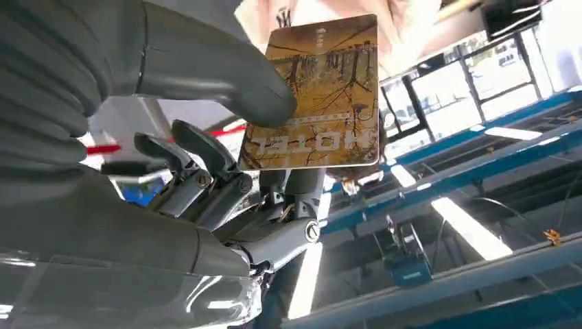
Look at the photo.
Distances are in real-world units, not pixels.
How far is the spot at pixel [434, 294] located from the spot at pixel [541, 304]? Tell me briefly. Roughly 2.0 ft.
If you measured from the camera, would the spot at pixel [439, 282] or the spot at pixel [484, 17] be closer? Tell me briefly. It's the spot at pixel [439, 282].
Give me the depth of the spot at pixel [539, 256]. Tell me briefly. The depth is 6.4 ft.
Depth of the spot at pixel [148, 171] from the viewer? Tell me briefly. About 4.1 ft from the camera.
Has the spot at pixel [541, 304] got more than 10 ft of space between it and the camera? Write 1 for yes and 0 for no. 0
The spot at pixel [523, 273] is how far from the spot at pixel [539, 256]? Tell me briefly. approx 0.5 ft
Range to the spot at pixel [523, 273]? Tell me briefly. I'd estimate 6.5 ft.
how far is the spot at pixel [439, 282] from the spot at pixel [484, 17] in real life
Tell me briefly. It comes to 7.1 ft.
